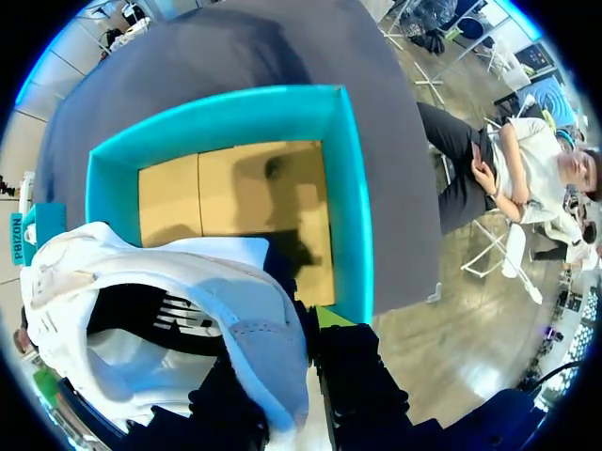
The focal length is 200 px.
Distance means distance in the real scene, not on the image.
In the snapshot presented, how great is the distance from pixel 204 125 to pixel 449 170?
1593 millimetres

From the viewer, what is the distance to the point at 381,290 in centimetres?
33.6

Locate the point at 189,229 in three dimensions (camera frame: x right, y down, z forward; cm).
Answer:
(-18.7, -0.1, 30.3)

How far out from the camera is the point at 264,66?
0.30m

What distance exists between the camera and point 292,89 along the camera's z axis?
0.17m

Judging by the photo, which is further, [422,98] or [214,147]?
[422,98]

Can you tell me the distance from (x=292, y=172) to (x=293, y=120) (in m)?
0.09

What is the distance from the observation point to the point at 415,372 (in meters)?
1.24

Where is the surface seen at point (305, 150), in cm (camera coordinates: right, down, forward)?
(1.0, -13.2, 31.2)

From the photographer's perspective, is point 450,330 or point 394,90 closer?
point 394,90

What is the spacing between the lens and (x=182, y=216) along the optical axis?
0.988 ft

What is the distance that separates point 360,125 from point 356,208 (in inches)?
8.53

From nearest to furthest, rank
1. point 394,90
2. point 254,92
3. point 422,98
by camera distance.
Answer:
point 254,92 < point 394,90 < point 422,98

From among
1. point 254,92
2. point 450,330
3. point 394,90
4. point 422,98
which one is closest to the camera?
point 254,92

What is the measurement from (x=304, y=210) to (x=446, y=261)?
1.43 m

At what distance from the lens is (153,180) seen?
0.29 meters

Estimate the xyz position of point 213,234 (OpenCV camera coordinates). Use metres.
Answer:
(-0.140, 0.007, 0.306)

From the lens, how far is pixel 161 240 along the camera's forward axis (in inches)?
11.78

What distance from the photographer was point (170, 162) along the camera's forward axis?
0.30m

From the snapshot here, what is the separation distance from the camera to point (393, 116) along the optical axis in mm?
321

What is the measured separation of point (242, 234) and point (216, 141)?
0.512 ft

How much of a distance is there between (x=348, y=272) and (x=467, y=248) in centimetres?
164.8

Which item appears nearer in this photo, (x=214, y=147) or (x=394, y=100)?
(x=214, y=147)
